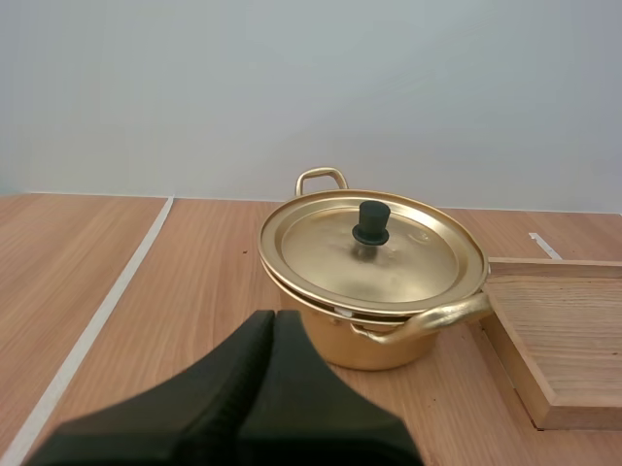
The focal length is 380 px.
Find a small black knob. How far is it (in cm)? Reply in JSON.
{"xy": [369, 221], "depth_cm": 27.4}
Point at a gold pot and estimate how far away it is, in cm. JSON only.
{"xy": [373, 347], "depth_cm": 24.8}
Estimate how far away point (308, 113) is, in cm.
43.7
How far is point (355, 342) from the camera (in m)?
0.25
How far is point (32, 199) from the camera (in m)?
0.47
